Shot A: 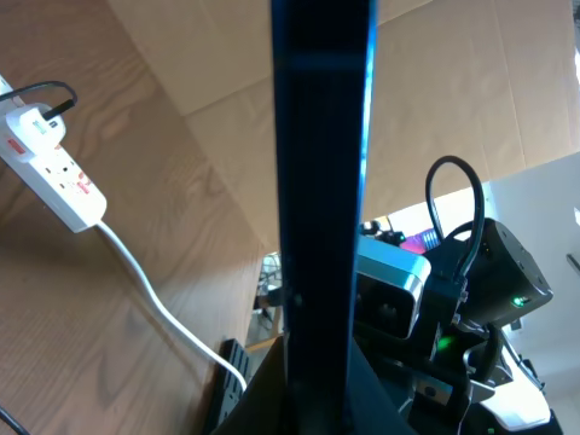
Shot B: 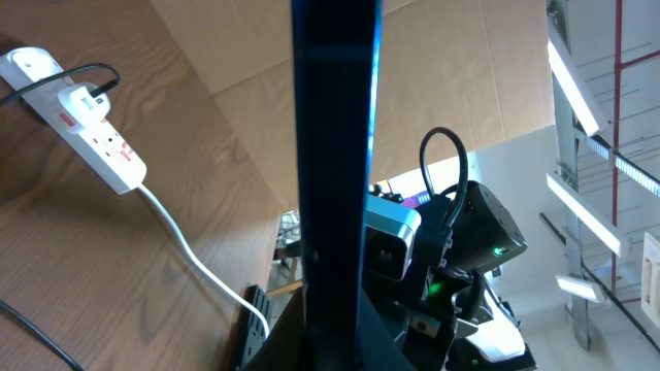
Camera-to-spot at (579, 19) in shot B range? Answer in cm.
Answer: 270.8 cm
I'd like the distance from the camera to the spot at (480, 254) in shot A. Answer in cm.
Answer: 24.8 cm
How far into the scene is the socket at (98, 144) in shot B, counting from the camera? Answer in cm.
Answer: 44.8 cm
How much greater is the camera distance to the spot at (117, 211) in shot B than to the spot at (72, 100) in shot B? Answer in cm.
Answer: 7.3 cm
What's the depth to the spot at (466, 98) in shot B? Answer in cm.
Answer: 82.5 cm
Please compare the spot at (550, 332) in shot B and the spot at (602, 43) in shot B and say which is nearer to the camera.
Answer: the spot at (602, 43) in shot B
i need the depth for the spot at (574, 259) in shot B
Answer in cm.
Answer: 421.9 cm
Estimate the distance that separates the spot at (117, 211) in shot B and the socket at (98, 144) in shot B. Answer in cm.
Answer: 9.6 cm
